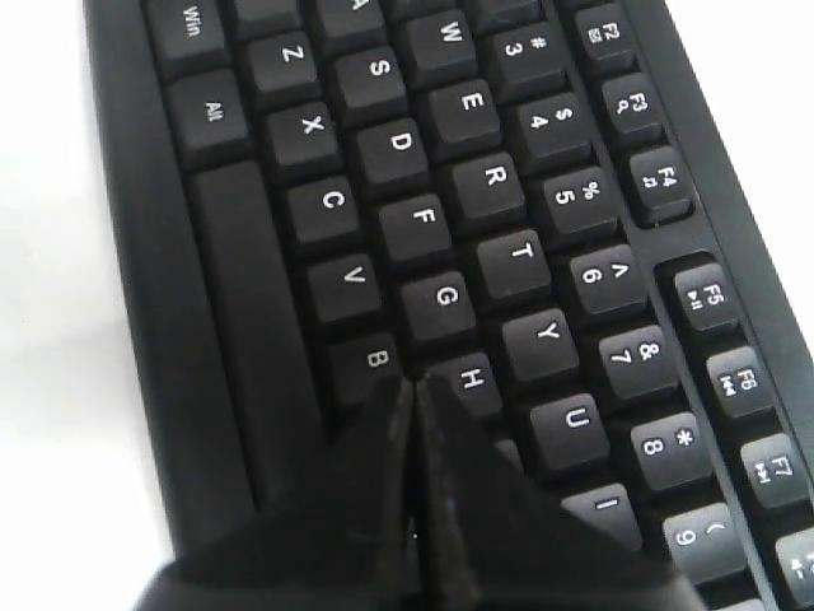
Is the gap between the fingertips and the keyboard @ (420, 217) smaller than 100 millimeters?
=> Yes
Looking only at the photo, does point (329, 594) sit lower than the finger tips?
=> Yes
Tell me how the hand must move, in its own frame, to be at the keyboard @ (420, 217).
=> Right: 2 millimeters, up: 38 millimeters and forward: 36 millimeters
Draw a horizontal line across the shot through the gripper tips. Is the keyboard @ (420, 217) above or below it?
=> Above
